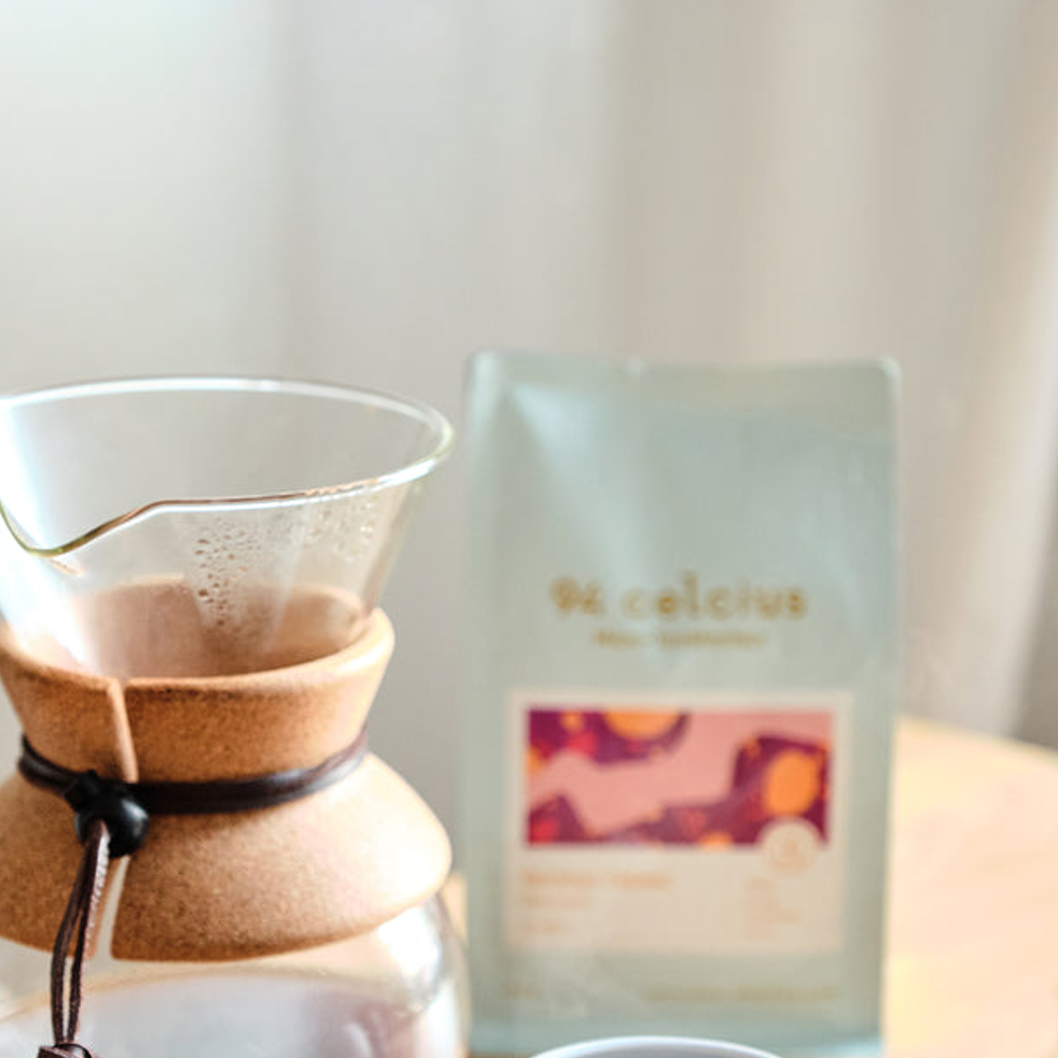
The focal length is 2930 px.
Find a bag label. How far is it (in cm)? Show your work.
Position in the image: (677, 822)
Edge pixels: (508, 822), (842, 822)
Span in pixels = 842 - 508 = 334 px
Actual span ≈ 9.7 cm
Depth = focal length * actual span / span in pixels = 2930 * 9.7 / 334 = 85.1 cm
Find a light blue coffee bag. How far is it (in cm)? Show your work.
Position in the image: (679, 703)
Edge pixels: (674, 1030), (684, 369)
Span in pixels = sqrt((684 - 674)^2 + (1030 - 369)^2) = 661 px
Actual span ≈ 19.1 cm
Depth = focal length * actual span / span in pixels = 2930 * 19.1 / 661 = 84.7 cm
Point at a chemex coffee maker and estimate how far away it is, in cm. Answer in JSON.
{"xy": [194, 838], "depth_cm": 67.2}
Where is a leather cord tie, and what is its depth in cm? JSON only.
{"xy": [77, 925], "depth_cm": 65.3}
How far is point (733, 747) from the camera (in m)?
0.849
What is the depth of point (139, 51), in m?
1.133
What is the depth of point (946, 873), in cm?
99.1
